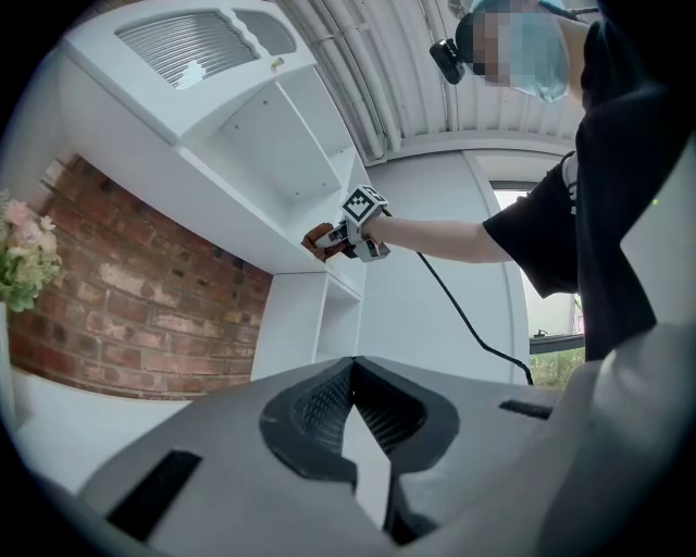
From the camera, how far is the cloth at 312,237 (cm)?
Roughly 41.0 centimetres.
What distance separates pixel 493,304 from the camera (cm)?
76.5 centimetres, roughly.
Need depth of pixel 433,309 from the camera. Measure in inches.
Its depth is about 35.6 inches.
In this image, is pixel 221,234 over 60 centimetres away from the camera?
no
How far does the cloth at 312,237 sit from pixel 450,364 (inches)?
Estimated: 37.1 inches.
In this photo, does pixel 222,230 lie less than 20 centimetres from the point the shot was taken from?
no
